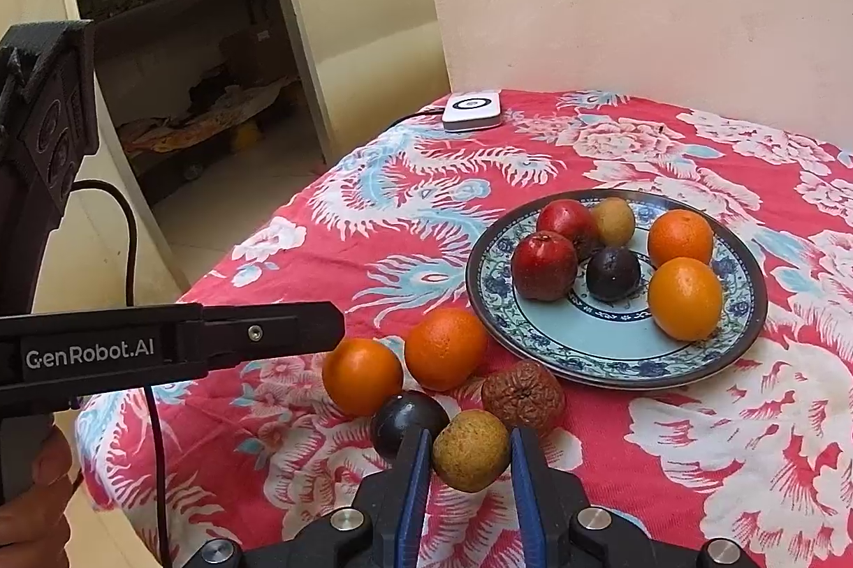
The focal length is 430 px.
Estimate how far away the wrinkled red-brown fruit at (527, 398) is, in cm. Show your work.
Physical size ≈ 2.8 cm
Opposite edges: (492, 372), (558, 421)
Size in the image = √((558 − 492)² + (421 − 372)²) = 82 px
Distance = focal length × physical size / size in the image = 430 × 2.8 / 82 = 14.7 cm
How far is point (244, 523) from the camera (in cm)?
14.1
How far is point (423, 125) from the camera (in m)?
0.437
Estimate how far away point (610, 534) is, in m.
0.073
